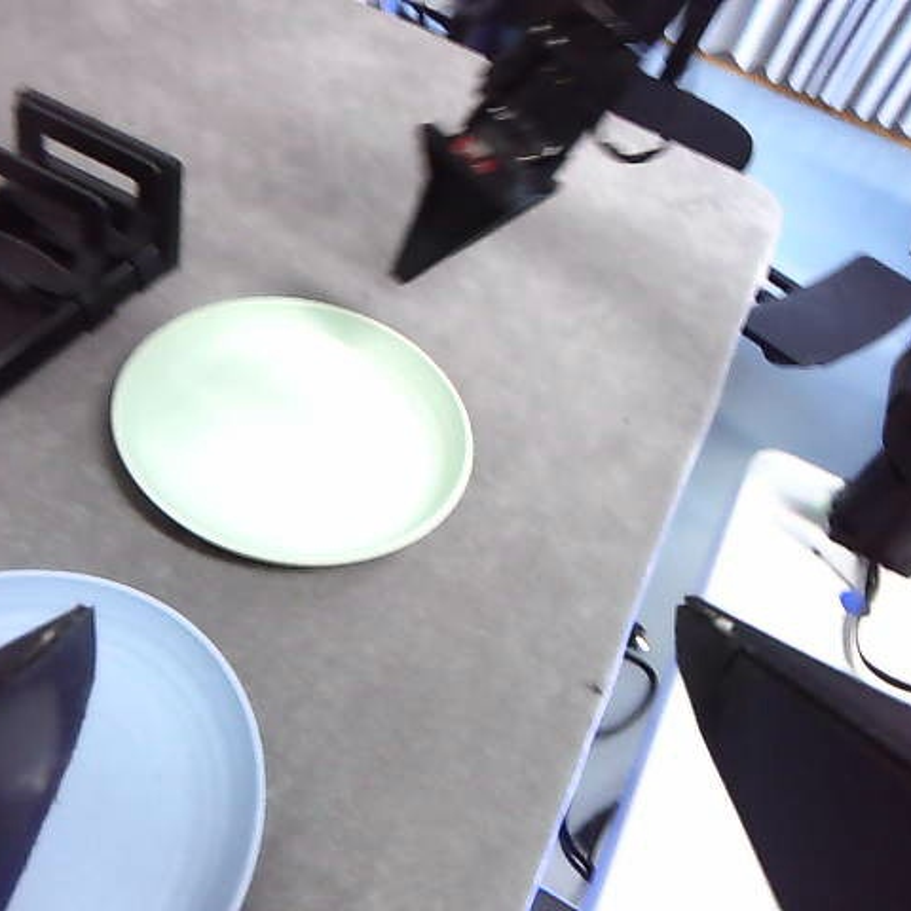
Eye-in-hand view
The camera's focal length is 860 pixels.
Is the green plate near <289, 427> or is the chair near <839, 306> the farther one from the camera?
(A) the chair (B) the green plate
A
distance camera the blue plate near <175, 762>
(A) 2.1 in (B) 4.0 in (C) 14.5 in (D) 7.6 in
C
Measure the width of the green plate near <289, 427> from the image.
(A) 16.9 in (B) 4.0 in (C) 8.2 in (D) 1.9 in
C
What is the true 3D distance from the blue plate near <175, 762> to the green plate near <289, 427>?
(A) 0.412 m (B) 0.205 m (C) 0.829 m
B
